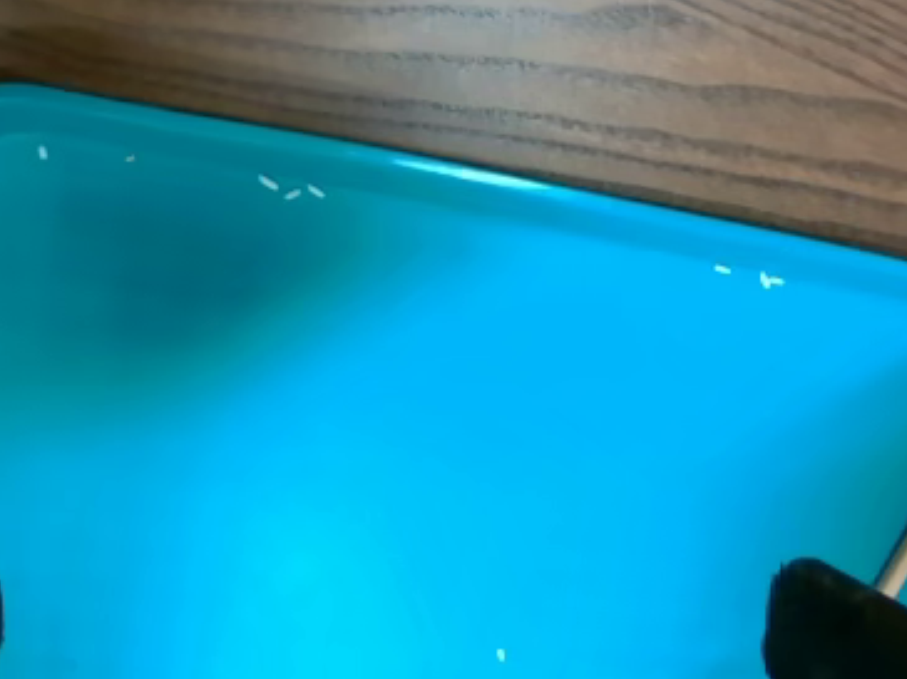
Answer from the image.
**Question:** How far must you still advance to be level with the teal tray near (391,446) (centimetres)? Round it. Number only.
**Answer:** 15

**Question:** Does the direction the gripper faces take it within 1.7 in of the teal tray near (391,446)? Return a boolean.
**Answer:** False

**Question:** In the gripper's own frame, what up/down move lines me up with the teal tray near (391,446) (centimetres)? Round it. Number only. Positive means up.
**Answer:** -9

